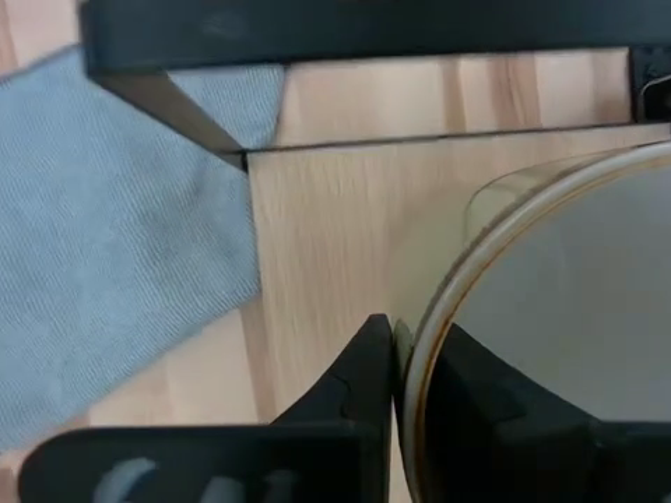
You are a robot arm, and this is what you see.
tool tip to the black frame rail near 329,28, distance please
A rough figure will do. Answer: roughly 3in
